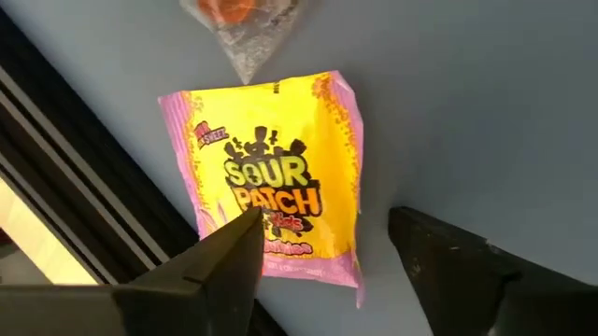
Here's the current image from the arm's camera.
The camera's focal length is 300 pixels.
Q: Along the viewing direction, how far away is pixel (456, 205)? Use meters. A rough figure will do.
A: 0.09
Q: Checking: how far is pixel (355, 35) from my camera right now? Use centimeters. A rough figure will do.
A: 8
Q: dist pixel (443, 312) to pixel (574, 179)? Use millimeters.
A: 48
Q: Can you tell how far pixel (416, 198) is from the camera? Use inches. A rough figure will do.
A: 4
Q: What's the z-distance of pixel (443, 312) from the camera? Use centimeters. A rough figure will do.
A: 8
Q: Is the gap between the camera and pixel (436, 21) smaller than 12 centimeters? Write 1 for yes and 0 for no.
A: 1
